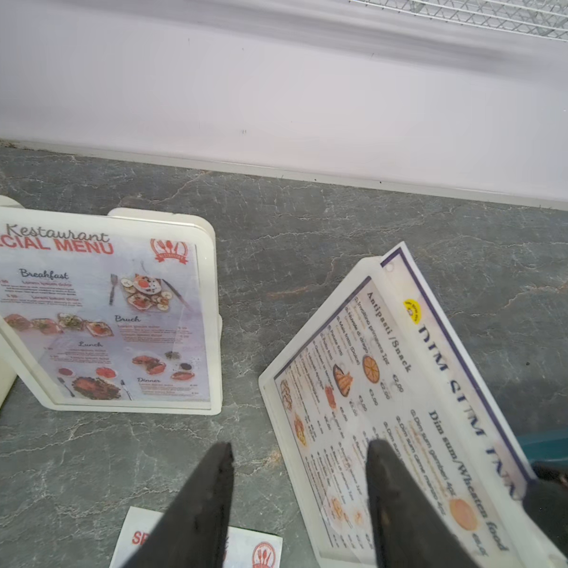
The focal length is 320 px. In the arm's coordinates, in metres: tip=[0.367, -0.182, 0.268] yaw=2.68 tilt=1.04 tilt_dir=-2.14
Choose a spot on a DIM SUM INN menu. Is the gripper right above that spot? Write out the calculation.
DIM SUM INN menu: pixel (449, 373)
Going straight down, the gripper lands at: (249, 482)
Error right in the image ≈ 0.079 m
Error up in the image ≈ 0.037 m
Image right, in the arm's axes = (cos(yaw), sin(yaw)) = (cos(2.68), sin(2.68)) = (-0.895, 0.445)
Image up, in the arm's axes = (-sin(yaw), cos(yaw)) = (-0.445, -0.895)
Move = error right * image right + error up * image up = 0.079 * (-0.895, 0.445) + 0.037 * (-0.445, -0.895) = (-0.087, 0.002) m
New position = tip + move = (0.367, -0.182) + (-0.087, 0.002) = (0.280, -0.180) m
Length of the move = sqrt((-0.087)^2 + 0.002^2) = 0.087 m
Lined up (within 0.02 m)? 0.087 >= 0.02, so no
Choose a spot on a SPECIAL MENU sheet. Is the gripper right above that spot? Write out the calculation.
SPECIAL MENU sheet: pixel (80, 304)
Going straight down, the gripper lands at: (249, 482)
Error right in the image ≈ -0.129 m
Error up in the image ≈ 0.096 m
Image right, in the arm's axes = (cos(yaw), sin(yaw)) = (cos(2.68), sin(2.68)) = (-0.895, 0.445)
Image up, in the arm's axes = (-sin(yaw), cos(yaw)) = (-0.445, -0.895)
Move = error right * image right + error up * image up = -0.129 * (-0.895, 0.445) + 0.096 * (-0.445, -0.895) = (0.073, -0.143) m
New position = tip + move = (0.367, -0.182) + (0.073, -0.143) = (0.440, -0.325) m
Length of the move = sqrt(0.073^2 + (-0.143)^2) = 0.161 m
Lined up (within 0.02 m)? 0.161 >= 0.02, so no
